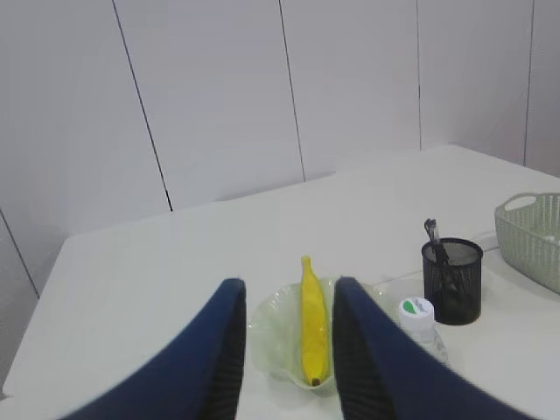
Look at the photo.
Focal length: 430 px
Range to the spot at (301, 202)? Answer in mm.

In this image, the depth of the spot at (301, 202) is roughly 1147 millimetres.

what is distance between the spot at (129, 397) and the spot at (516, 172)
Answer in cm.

A string stretched from the spot at (129, 397) to the spot at (516, 172) would measure 122.3 centimetres.

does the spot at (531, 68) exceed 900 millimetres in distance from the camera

yes

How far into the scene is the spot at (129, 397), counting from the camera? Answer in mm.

The range from the camera to the spot at (129, 397) is 67 millimetres.

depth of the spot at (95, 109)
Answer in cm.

From the lens, the spot at (95, 109) is about 108.4 centimetres away.

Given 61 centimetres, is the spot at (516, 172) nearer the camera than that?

no

